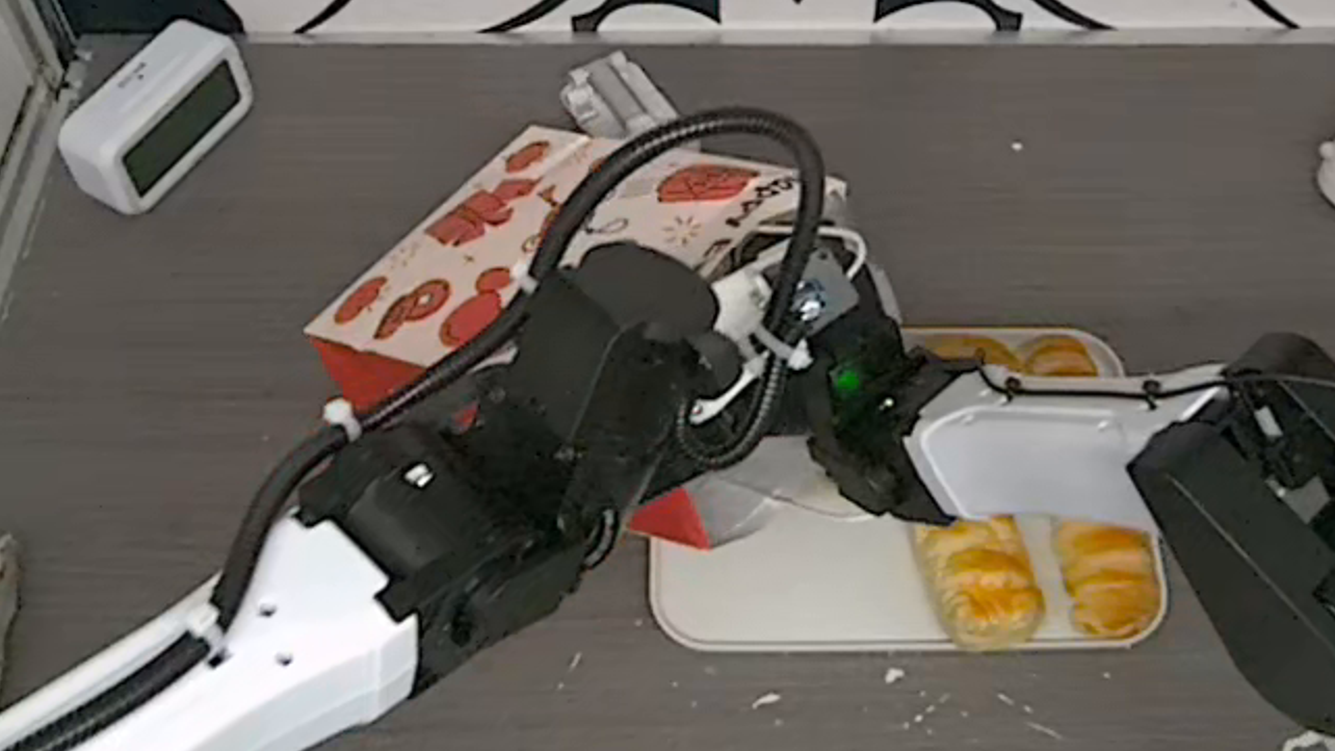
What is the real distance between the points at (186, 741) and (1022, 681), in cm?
56.1
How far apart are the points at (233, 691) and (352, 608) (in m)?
0.045
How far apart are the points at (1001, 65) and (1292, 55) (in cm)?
23.3
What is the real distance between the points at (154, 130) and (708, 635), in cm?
51.7
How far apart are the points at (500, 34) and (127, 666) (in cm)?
83.3
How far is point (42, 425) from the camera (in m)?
1.031
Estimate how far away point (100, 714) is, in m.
0.458
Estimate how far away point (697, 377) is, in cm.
59.8
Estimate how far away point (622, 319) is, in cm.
55.8
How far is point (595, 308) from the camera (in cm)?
55.9
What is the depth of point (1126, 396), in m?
0.658
